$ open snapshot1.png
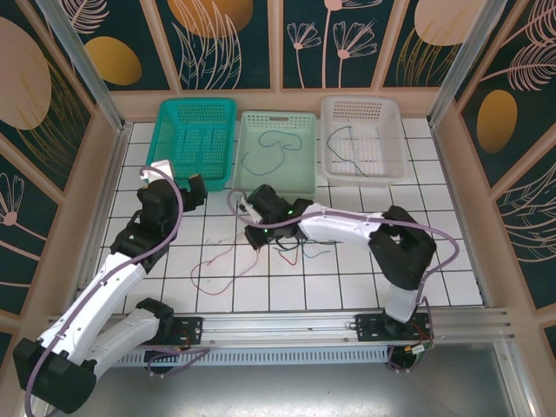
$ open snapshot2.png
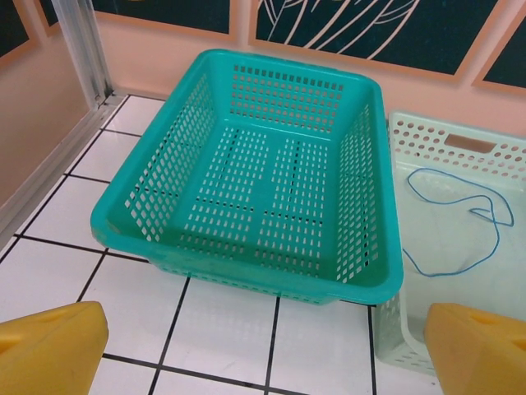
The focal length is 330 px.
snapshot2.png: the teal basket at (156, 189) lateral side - Left
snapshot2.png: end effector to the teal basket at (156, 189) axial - 249 mm
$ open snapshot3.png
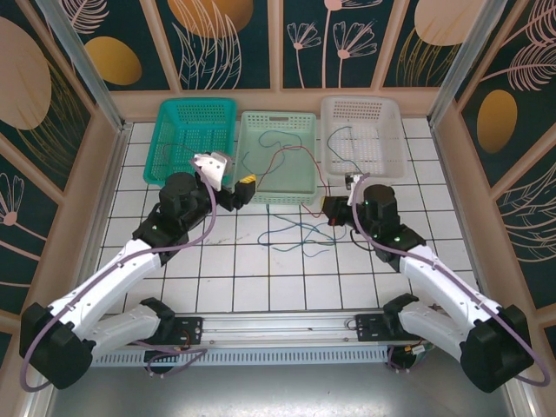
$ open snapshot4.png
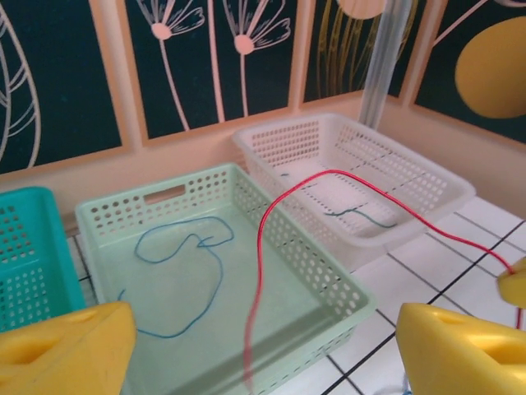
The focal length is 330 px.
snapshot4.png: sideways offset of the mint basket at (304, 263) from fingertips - Right: 55 mm
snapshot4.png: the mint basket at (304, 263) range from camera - 443 mm
